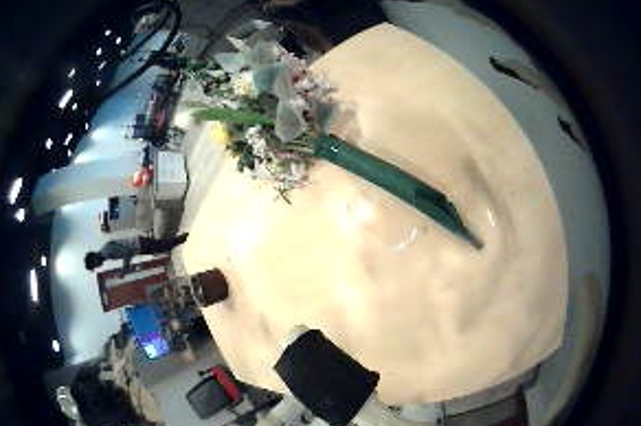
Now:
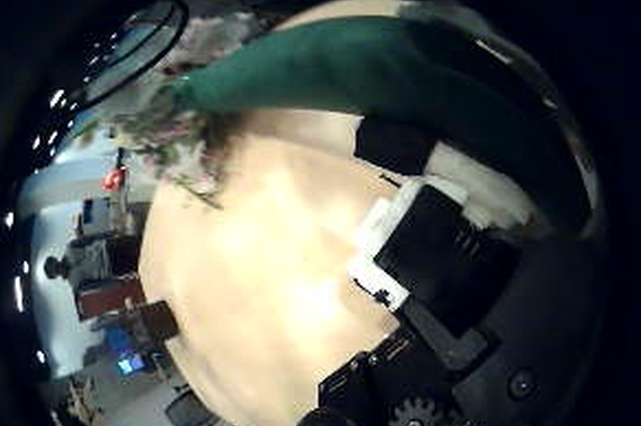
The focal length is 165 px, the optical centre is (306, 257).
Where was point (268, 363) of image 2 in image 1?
[321, 287]
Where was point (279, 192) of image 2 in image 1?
[336, 174]
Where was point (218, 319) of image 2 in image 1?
[282, 263]
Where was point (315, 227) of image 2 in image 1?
[356, 191]
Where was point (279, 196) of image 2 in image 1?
[336, 176]
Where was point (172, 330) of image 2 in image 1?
[222, 294]
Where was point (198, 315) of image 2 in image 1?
[261, 266]
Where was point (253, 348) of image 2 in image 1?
[310, 277]
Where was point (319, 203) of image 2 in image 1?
[358, 179]
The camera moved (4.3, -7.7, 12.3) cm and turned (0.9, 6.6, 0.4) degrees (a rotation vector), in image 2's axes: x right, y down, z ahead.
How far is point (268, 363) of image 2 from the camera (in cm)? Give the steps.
Match in image 1: (321, 287)
Lens distortion: too large to triangulate
Depth ≈ 19.3 cm
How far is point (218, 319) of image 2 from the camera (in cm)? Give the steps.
Match in image 1: (282, 263)
Lens distortion: too large to triangulate
Depth ≈ 22.9 cm
